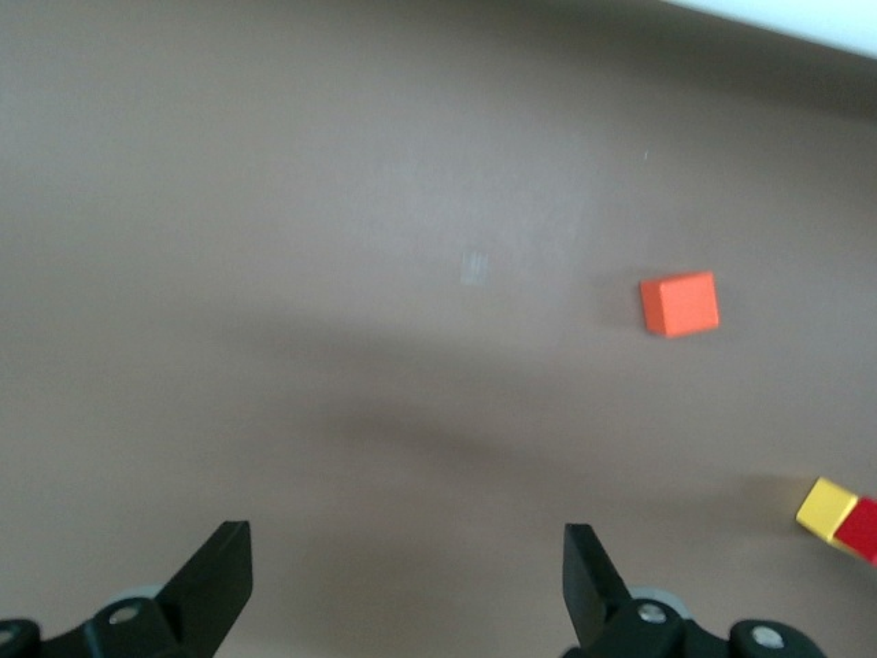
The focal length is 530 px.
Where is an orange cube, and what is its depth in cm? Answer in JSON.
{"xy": [680, 305], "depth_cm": 47.8}
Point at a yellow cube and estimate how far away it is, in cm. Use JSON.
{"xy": [826, 506], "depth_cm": 52.8}
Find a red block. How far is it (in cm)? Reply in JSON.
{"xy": [857, 531], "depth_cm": 49.9}
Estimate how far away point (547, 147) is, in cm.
50.6
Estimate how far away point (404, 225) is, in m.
0.51
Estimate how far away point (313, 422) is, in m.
0.54
